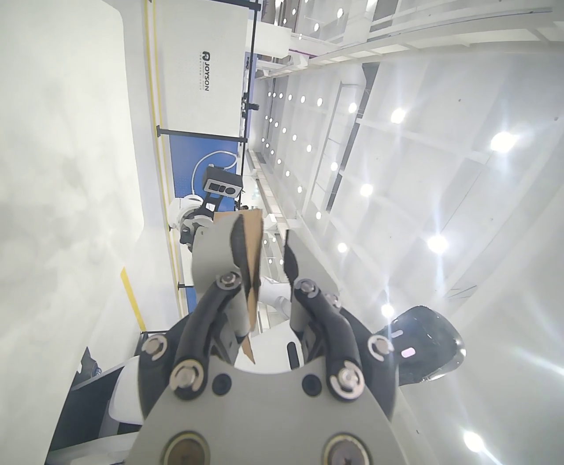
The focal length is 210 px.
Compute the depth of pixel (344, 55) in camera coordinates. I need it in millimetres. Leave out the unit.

5002

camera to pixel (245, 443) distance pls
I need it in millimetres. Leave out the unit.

47

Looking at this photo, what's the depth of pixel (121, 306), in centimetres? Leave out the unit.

182.5

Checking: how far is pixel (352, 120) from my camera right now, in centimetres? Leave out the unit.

567.8

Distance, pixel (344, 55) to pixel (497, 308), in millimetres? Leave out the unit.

6231

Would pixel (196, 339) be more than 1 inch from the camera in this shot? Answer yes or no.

yes

